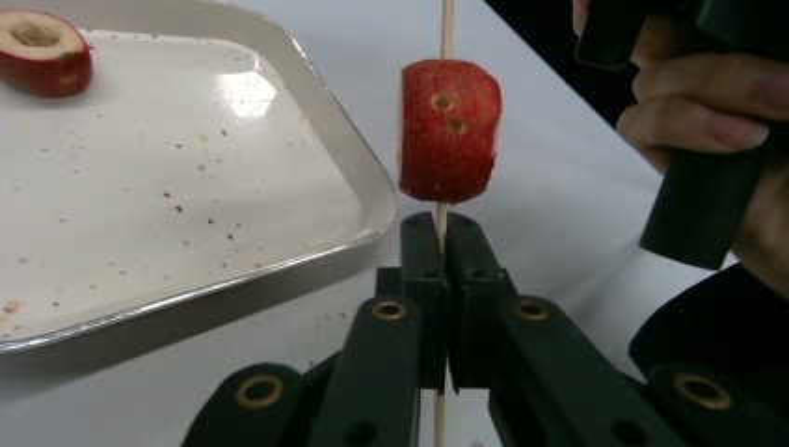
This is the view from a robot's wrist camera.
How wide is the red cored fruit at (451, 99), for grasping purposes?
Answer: 1.7 centimetres
